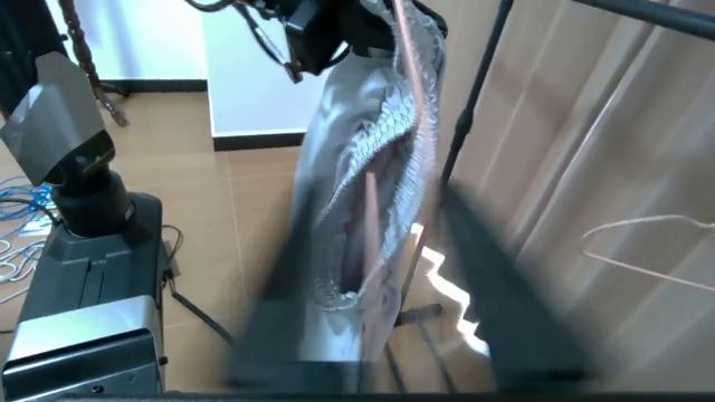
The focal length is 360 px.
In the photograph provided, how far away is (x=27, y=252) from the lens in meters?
1.36

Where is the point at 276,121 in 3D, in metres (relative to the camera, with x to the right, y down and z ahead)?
(-0.454, -0.461, 2.082)

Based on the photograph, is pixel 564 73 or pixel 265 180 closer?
pixel 564 73

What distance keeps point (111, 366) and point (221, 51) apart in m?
1.68

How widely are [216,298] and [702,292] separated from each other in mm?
1286

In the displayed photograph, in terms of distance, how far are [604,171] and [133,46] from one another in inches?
97.89

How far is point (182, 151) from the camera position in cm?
193.2

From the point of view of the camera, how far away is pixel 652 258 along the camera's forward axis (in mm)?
681

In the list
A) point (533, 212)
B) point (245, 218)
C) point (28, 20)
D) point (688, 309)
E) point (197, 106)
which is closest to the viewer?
point (28, 20)

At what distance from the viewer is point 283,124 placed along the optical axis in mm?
2110

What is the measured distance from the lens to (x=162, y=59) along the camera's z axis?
225.0cm

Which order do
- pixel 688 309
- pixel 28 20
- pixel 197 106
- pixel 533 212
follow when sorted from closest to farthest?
1. pixel 28 20
2. pixel 688 309
3. pixel 533 212
4. pixel 197 106

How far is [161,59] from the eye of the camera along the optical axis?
2.25 m

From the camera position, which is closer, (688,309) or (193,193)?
(688,309)

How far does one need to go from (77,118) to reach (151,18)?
2132 millimetres

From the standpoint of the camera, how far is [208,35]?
65.80 inches

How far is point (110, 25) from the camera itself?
2037 mm

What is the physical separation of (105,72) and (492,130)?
92.09 inches

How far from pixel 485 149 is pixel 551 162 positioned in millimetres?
206

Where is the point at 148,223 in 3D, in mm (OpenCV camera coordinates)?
(-303, 33, 524)

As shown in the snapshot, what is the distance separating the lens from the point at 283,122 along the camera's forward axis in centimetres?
210.0

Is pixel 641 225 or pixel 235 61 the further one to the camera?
pixel 235 61

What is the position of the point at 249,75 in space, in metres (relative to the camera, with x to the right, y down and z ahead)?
(-0.547, -0.652, 1.865)
